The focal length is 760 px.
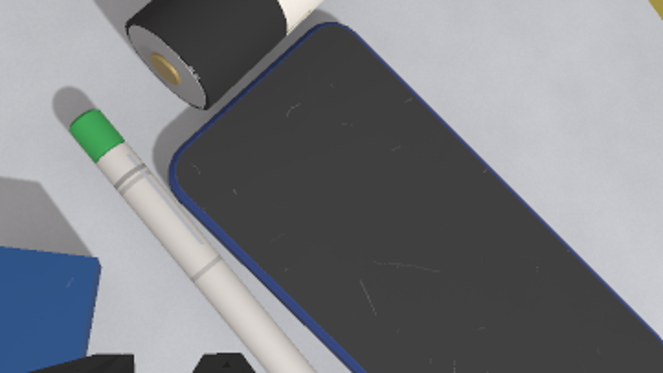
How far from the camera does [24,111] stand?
22.1cm

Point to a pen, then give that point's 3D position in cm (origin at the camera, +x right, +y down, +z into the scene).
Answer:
[221,287], at (-3.0, 2.8, 21.4)

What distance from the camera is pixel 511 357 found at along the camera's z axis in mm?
233

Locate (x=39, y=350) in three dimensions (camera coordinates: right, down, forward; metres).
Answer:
(-0.070, 0.039, 0.187)

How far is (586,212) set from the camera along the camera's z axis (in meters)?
0.259

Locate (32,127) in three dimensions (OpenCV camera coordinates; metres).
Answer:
(-0.086, -0.017, 0.221)

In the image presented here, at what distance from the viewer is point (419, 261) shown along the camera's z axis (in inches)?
9.12

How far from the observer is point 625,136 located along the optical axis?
26.9 centimetres

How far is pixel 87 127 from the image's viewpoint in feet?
0.702

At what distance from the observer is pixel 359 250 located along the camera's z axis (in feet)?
0.748

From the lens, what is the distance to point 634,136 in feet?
0.885

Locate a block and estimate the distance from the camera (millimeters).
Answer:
(24, 313), 188 millimeters

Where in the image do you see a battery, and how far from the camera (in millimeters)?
(239,0), 209 millimeters

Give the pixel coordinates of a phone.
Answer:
(421, 269)
